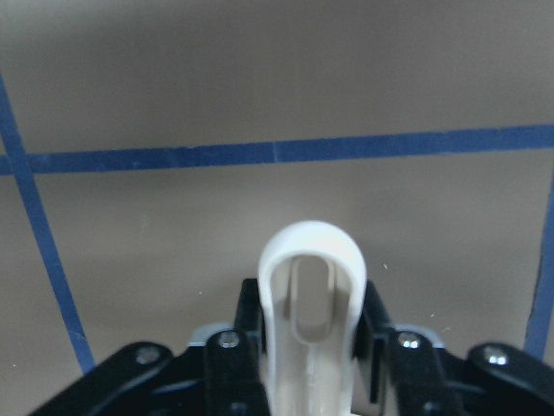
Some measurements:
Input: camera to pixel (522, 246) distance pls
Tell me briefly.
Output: The camera is separated from pixel (522, 246) by 19.5 cm.
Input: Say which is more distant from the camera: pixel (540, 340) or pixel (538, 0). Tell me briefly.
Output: Of pixel (540, 340) and pixel (538, 0), the more remote from the camera is pixel (540, 340).
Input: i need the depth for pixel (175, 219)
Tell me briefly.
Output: From where the picture was taken, pixel (175, 219) is about 21.4 cm away.
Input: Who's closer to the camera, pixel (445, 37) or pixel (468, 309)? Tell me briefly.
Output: Looking at pixel (445, 37) and pixel (468, 309), what sits nearer the lens is pixel (445, 37).
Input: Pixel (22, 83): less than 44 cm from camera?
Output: yes
